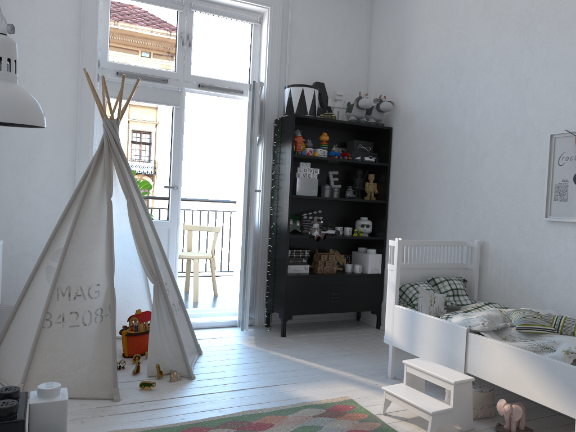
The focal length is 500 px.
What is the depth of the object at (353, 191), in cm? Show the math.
Endpoints: (331, 190), (377, 190)
Physical size ≈ 37.7 cm
Apparent size = 377 − 331 = 46 px
Distance = focal length × physical size / apparent size = 500 × 37.7 / 46 = 409.8 cm
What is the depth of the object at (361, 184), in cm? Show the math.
Endpoints: (362, 170), (355, 198)
Physical size ≈ 24.7 cm
Apparent size = √((362 − 355)² + (198 − 170)²) = 29 px
Distance = focal length × physical size / apparent size = 500 × 24.7 / 29 = 425.9 cm
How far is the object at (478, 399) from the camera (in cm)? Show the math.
Endpoints: (444, 399), (494, 399)
Physical size ≈ 25.2 cm
Apparent size = 494 − 444 = 50 px
Distance = focal length × physical size / apparent size = 500 × 25.2 / 50 = 252.0 cm
